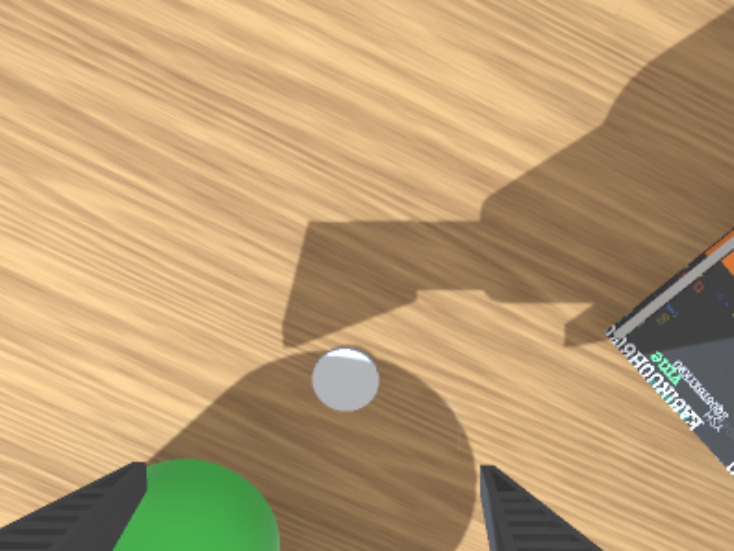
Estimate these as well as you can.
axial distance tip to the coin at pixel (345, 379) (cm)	4.5
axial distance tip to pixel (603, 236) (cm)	4.6
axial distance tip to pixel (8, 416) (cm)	4.7
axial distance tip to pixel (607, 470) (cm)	5.0
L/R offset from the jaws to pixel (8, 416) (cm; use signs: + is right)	-10.5
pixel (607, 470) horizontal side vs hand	right
